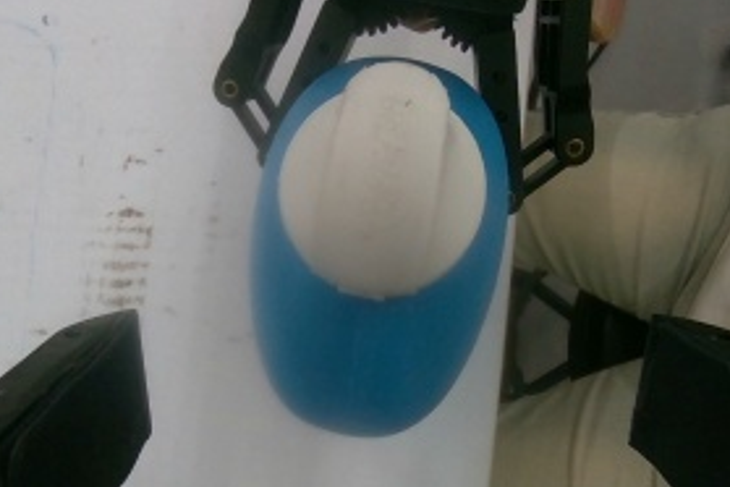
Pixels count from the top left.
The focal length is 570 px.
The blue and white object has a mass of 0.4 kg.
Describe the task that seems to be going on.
Robot grippers seem to be handling a blue container with a white top.
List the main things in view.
Blue-and-white rounded container, black gripper parts, white tabletop, person's legs
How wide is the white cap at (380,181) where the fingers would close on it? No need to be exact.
34 millimetres.
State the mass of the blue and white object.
The blue and white object has a mass of 0.4 kg.
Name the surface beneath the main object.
A white, marked tabletop
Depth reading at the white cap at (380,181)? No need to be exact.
89 millimetres.
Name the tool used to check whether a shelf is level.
A spirit level
